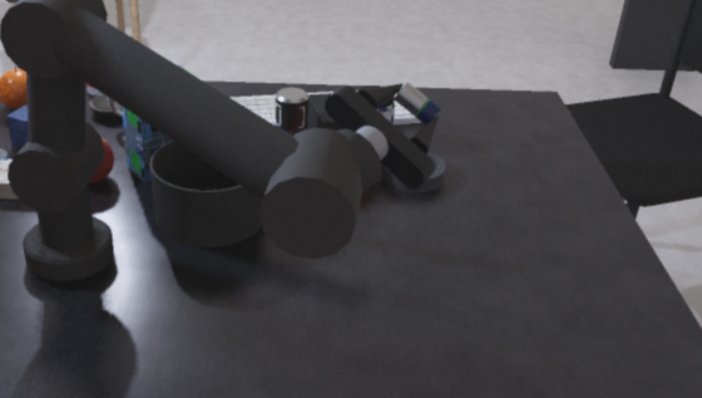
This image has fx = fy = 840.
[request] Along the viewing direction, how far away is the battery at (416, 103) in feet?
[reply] 3.2 ft.
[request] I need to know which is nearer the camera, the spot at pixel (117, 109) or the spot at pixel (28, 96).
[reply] The spot at pixel (28, 96).
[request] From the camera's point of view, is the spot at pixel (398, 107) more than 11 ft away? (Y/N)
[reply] N.
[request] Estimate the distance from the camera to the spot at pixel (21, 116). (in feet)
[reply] 4.5 ft.
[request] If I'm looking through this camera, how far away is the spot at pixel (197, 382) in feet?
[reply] 3.2 ft.
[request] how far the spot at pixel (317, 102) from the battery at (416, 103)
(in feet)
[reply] 1.6 ft.
